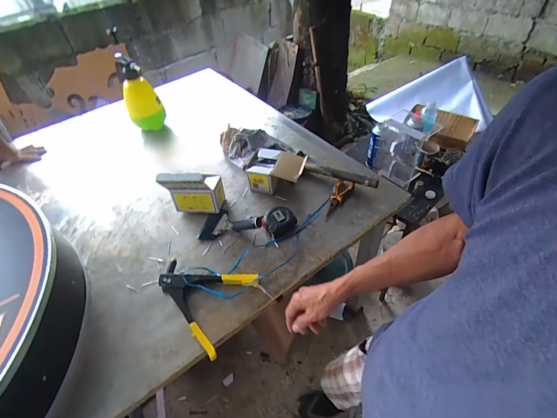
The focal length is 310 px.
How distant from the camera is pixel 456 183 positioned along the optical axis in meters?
0.36

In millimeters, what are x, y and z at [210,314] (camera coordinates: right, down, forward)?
(-154, 238, 699)

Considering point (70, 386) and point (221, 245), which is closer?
point (70, 386)

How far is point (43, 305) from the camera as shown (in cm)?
58.7

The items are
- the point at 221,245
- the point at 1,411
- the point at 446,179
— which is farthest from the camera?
the point at 221,245

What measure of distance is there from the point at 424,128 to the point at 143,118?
3.558 ft

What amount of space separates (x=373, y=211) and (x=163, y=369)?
628 millimetres

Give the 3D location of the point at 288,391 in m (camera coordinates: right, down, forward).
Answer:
(0.039, 0.734, 1.251)

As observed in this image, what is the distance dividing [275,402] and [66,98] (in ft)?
6.41

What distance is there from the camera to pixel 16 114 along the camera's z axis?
1.70 m

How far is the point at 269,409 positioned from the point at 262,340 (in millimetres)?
265

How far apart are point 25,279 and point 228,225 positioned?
0.46 m

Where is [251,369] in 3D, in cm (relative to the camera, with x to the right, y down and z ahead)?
(-11.7, 68.3, 132.5)

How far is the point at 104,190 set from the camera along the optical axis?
1.38 meters

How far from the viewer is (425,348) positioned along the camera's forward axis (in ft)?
1.05

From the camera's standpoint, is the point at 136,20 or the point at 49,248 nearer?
the point at 49,248

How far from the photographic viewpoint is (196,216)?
0.90 meters

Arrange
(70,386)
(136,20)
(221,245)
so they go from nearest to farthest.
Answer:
(70,386) < (221,245) < (136,20)

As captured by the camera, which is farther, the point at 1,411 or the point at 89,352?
the point at 89,352

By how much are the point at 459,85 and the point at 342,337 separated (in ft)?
4.16

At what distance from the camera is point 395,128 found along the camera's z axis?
113.8 centimetres

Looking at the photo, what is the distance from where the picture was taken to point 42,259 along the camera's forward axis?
63.0 cm

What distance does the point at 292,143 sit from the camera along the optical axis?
1.11 m
